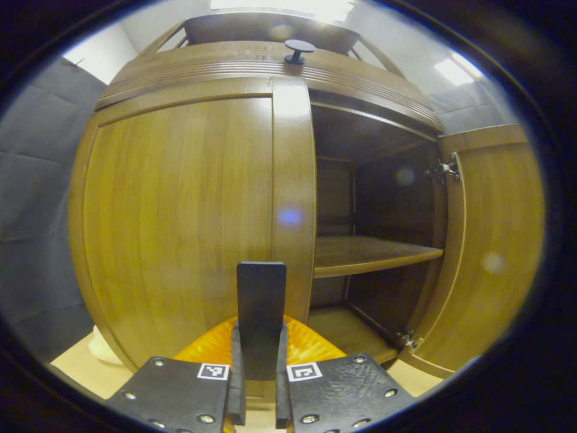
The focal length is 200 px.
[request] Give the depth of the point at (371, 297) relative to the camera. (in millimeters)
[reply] About 486 millimeters.
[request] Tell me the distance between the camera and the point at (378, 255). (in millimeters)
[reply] About 278 millimeters.
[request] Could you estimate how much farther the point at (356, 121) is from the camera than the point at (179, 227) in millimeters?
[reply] About 118 millimeters.
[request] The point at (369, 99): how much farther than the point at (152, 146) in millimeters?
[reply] About 84 millimeters.
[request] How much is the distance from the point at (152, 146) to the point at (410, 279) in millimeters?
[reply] About 534 millimeters.
